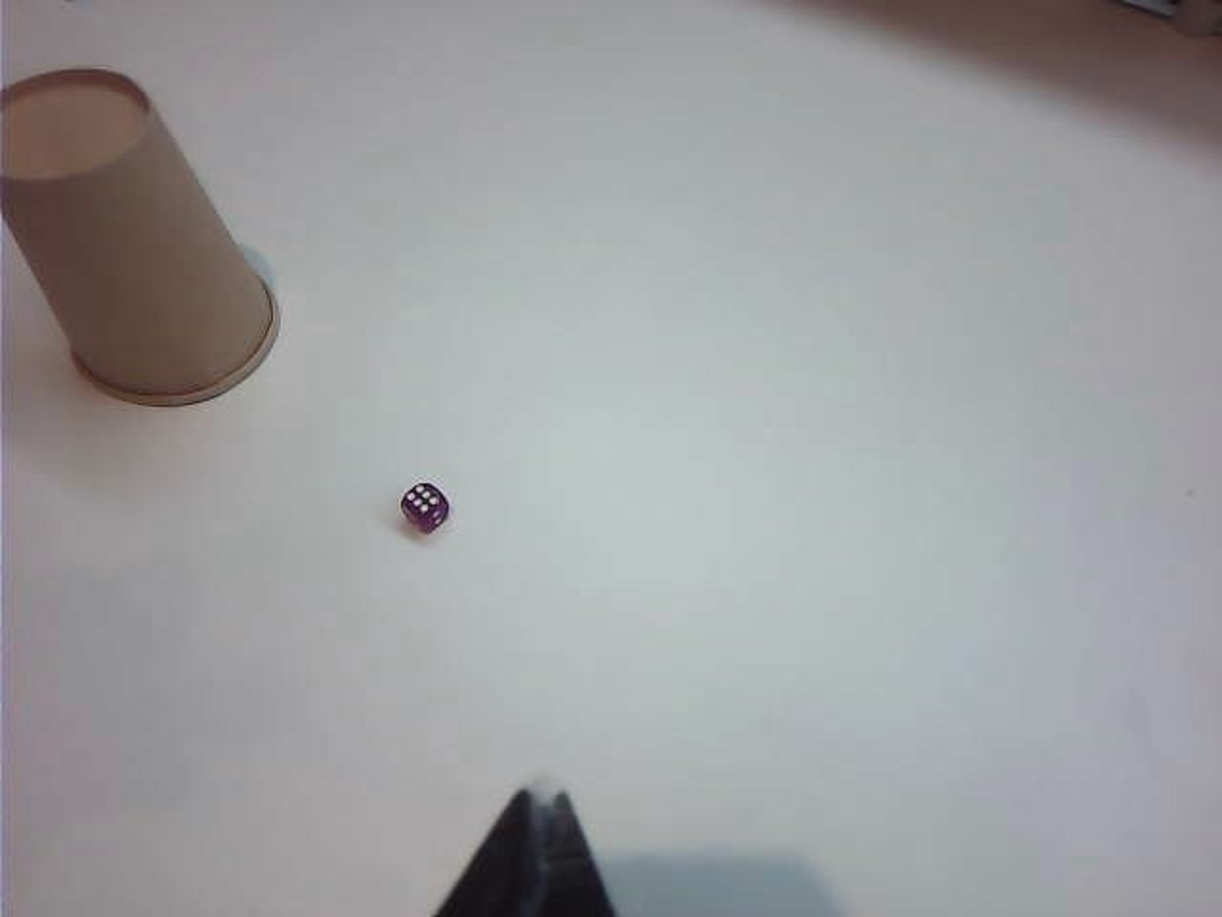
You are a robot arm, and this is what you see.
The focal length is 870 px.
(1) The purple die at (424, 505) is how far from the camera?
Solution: 0.290 meters
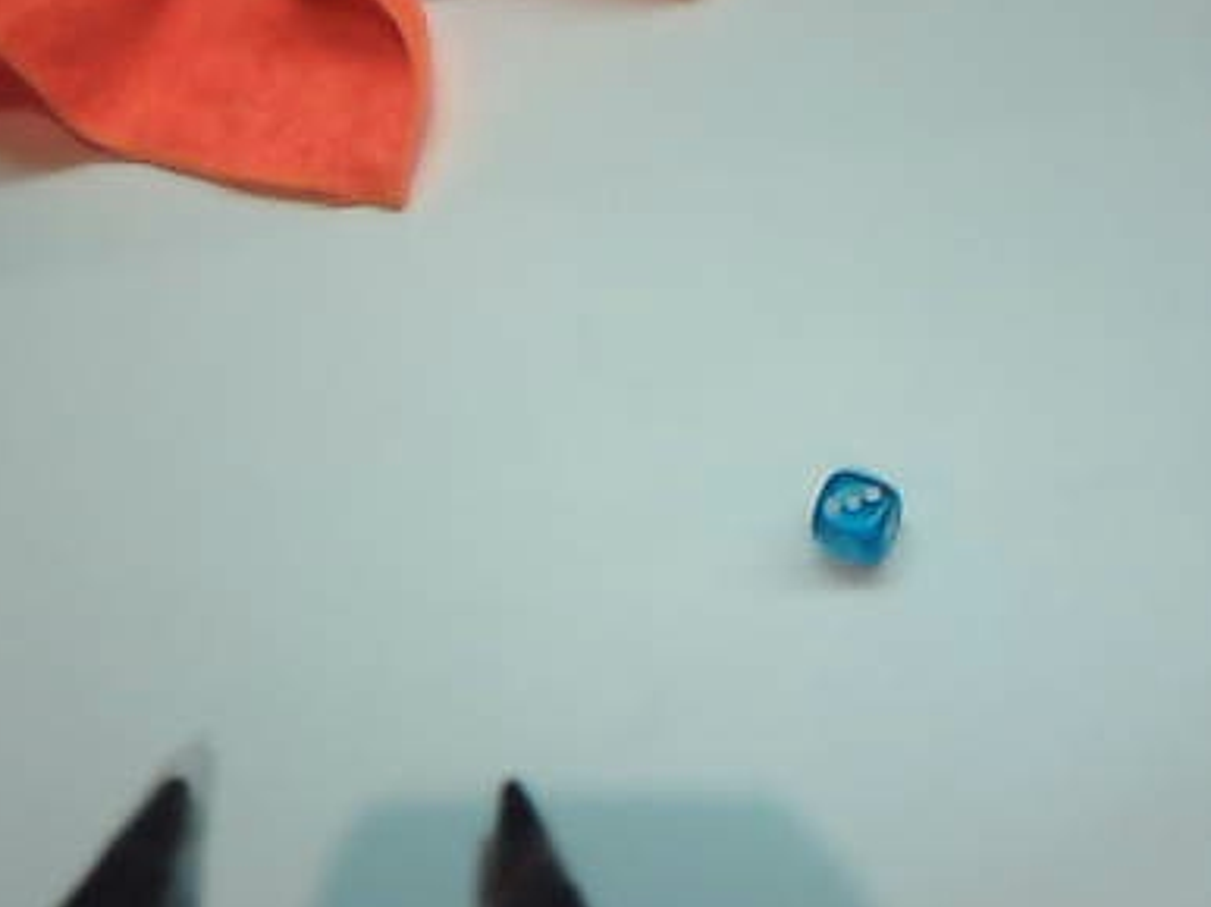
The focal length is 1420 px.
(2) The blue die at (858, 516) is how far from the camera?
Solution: 0.230 meters
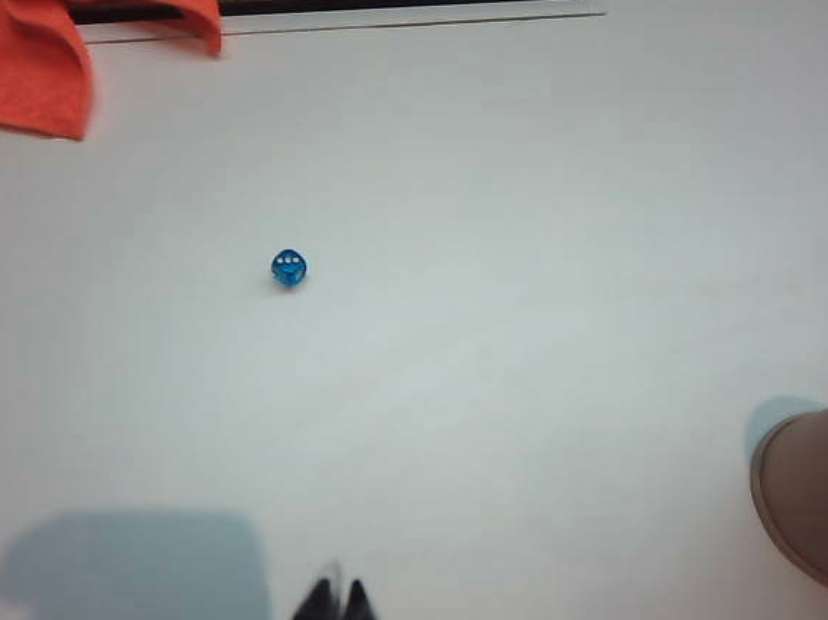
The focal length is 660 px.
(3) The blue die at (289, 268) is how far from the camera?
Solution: 0.280 meters
